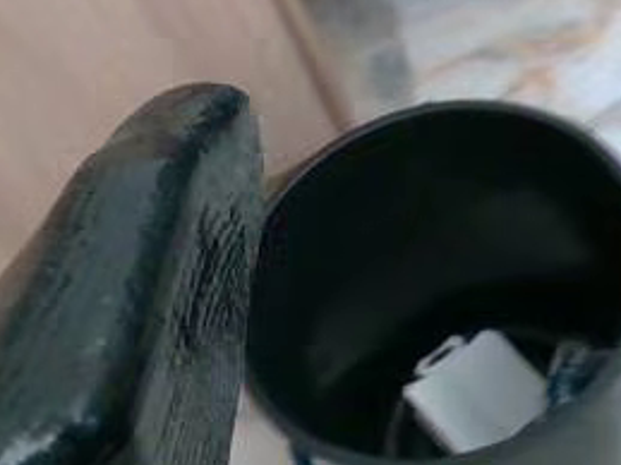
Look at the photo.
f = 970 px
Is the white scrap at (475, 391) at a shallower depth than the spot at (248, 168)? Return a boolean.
False
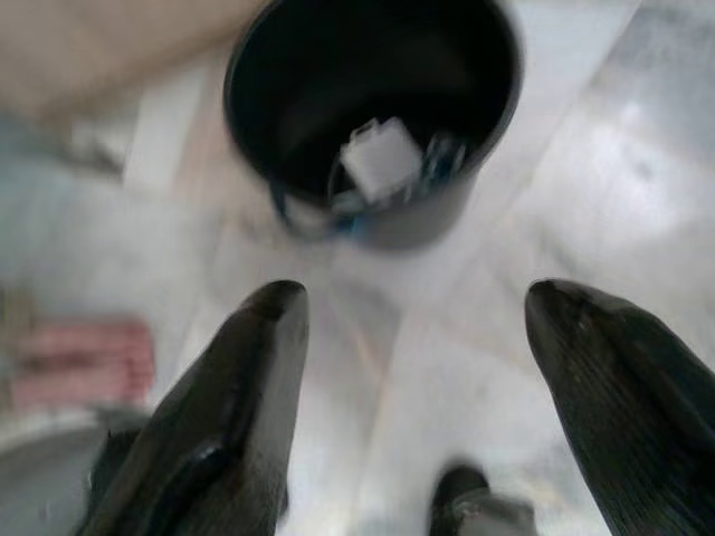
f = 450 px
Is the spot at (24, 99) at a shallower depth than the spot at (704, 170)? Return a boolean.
False
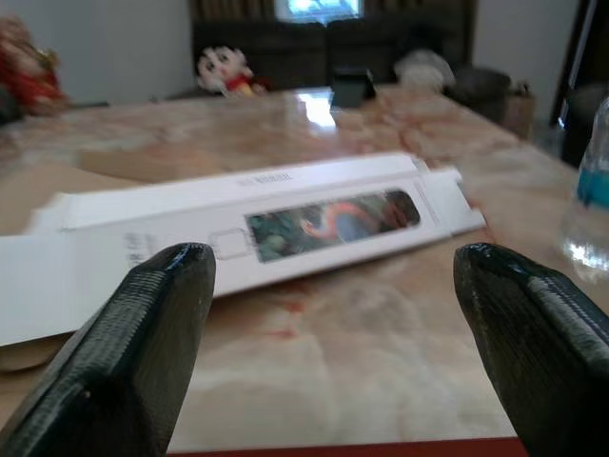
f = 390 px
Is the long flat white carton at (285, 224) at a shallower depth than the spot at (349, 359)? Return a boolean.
False
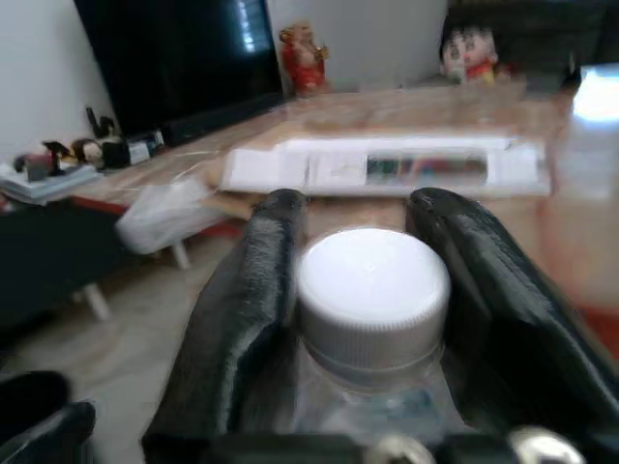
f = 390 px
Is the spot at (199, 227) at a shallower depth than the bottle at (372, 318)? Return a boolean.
False
